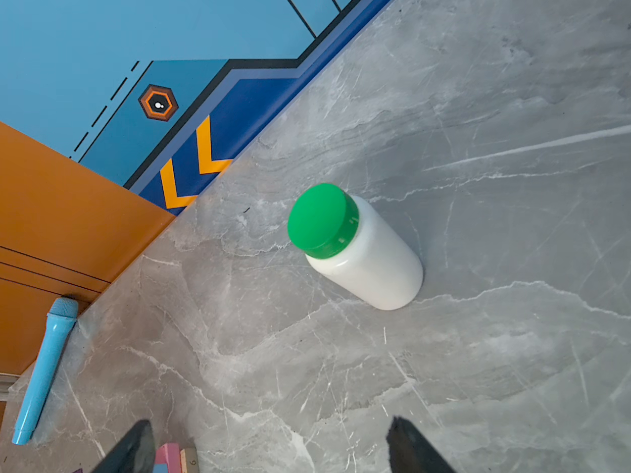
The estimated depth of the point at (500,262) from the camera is 236 mm.
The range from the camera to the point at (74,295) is 586 mm.
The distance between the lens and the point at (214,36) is 383 mm.
